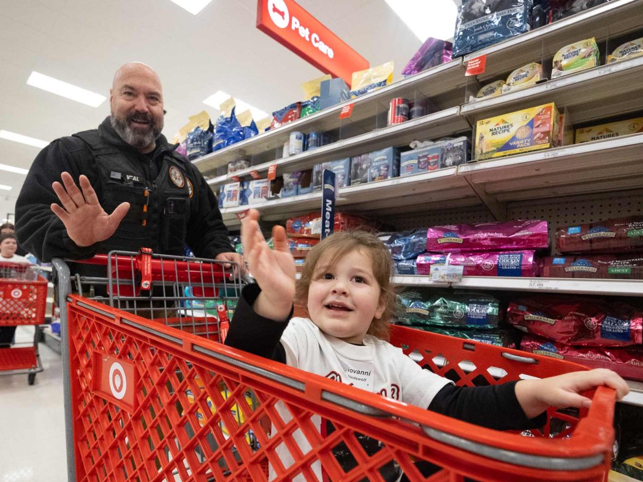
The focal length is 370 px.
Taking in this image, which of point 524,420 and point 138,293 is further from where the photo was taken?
point 138,293

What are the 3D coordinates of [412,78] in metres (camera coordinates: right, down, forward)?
(0.49, -0.87, 1.97)

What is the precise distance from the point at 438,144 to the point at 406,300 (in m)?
0.84

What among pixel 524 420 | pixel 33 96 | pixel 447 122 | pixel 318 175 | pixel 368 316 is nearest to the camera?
pixel 524 420

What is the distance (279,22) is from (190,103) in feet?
13.2

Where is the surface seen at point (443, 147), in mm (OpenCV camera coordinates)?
(619, -471, 1854)

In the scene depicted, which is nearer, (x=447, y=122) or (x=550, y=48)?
(x=550, y=48)

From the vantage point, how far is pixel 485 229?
1787mm

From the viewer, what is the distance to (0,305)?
10.3 feet

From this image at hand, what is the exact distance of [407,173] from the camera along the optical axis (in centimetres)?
196

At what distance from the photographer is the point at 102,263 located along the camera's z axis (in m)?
1.09

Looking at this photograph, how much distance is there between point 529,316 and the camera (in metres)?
1.65

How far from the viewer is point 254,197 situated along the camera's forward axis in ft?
9.82

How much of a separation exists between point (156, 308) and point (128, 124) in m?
0.97

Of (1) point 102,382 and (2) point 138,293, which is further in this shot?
(2) point 138,293

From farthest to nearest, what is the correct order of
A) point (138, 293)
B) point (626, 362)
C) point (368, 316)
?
point (626, 362) > point (138, 293) > point (368, 316)

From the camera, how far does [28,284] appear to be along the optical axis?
10.6ft

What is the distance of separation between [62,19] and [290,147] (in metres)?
3.59

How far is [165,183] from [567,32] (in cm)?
184

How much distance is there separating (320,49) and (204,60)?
2453 mm

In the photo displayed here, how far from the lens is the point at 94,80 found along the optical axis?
5614 millimetres

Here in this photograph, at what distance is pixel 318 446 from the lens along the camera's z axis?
411 mm

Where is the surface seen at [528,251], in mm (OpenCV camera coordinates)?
(929, 47, 1628)
